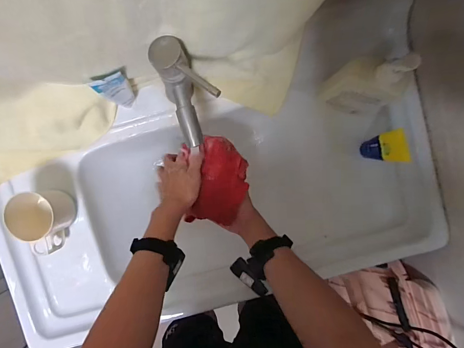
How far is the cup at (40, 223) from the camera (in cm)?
55.5
